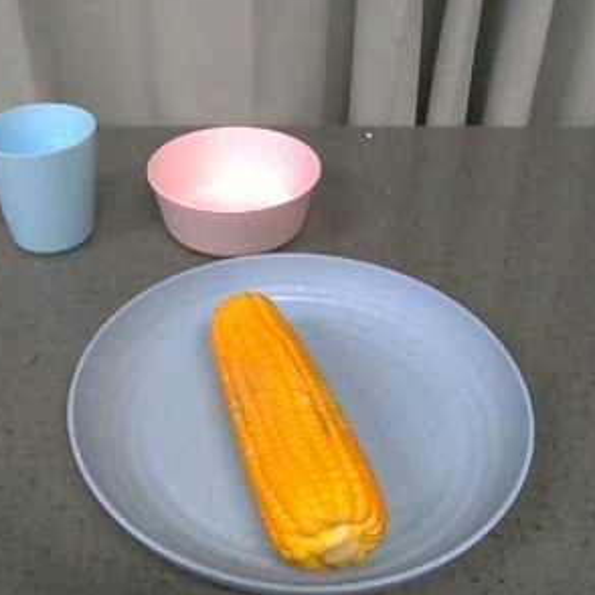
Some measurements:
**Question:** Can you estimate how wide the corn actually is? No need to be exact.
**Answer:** 50 mm.

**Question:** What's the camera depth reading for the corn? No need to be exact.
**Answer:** 362 mm.

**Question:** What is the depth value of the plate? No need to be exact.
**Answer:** 422 mm.

